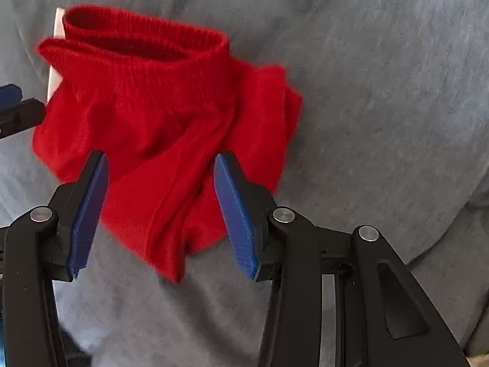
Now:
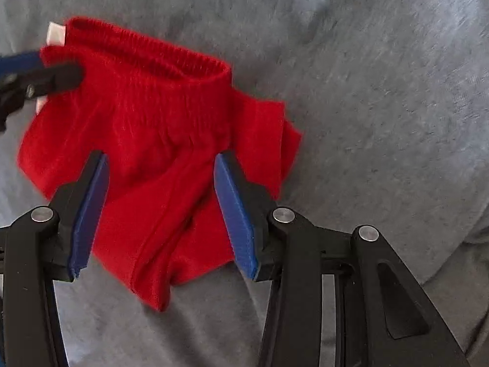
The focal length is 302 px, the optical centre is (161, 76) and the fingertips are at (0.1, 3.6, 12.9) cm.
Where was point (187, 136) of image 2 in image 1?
[193, 109]
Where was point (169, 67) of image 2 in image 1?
[170, 45]
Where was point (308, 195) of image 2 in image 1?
[314, 157]
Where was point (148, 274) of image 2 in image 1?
[162, 244]
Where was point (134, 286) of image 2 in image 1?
[149, 258]
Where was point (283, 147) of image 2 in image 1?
[286, 113]
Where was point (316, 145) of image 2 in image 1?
[318, 108]
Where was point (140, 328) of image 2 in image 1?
[157, 302]
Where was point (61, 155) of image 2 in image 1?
[73, 138]
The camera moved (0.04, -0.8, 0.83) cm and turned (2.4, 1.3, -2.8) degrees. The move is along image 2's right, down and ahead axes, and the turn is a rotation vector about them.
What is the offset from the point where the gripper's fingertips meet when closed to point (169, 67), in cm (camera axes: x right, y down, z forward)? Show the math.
In image 1: (170, 45)
Lens distortion: small
With the camera's turn undone = (170, 45) rotated by (-2.4, -1.3, 2.8) degrees = (164, 58)
Disparity in y = 58 - 67 = -9 px, too small to triangulate
Depth by eye ~ 15.9 cm
Right of the camera = (x - centre x) * depth / focal length = (169 - 161) * 15.9 / 302 = 0.4 cm
Down from the camera = (y - centre y) * depth / focal length = (67 - 76) * 15.9 / 302 = -0.5 cm
From the fingertips = (right, down, depth) - fingertips = (0.4, -0.5, 15.9) - (0.1, 3.6, 12.9) = (0.3, -4.1, 3.0) cm
Between the fingers? no
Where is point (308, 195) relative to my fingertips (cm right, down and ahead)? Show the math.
In image 1: (314, 157)
Lens distortion: too large to triangulate
Depth by eye ~ 12.7 cm
Right of the camera ~ 7.2 cm
Down from the camera ~ 5.8 cm
From the fingertips = (right, down, depth) - fingertips = (7.2, 5.8, 12.7) - (0.1, 3.6, 12.9) = (7.1, 2.2, -0.2) cm
Between the fingers? no
